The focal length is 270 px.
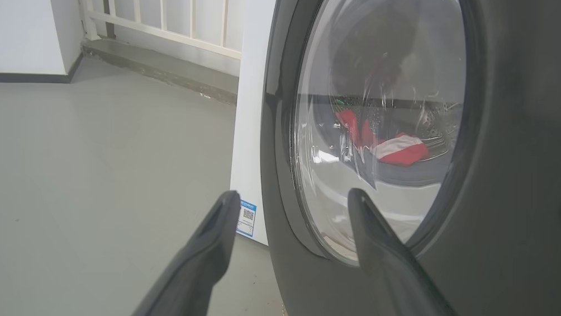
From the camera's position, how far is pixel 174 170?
2.611 feet

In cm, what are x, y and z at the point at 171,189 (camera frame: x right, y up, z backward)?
(-29.0, -8.6, -73.1)

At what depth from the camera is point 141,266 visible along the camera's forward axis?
54.0cm

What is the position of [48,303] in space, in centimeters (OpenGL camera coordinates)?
(-39.7, -24.8, -44.9)

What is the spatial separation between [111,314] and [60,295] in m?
0.097

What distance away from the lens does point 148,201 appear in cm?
68.5

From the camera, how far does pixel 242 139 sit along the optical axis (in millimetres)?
544

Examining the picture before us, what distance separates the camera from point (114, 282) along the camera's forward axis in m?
0.504

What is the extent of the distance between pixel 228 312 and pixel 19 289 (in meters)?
0.364

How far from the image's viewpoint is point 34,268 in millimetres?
489

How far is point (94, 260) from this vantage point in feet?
1.736

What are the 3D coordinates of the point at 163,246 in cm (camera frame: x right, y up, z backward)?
(-25.3, -19.3, -59.0)

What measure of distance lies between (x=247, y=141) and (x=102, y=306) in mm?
391

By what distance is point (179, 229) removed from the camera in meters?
0.637

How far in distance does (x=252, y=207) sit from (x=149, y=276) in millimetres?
243

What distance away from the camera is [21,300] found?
44.2 cm
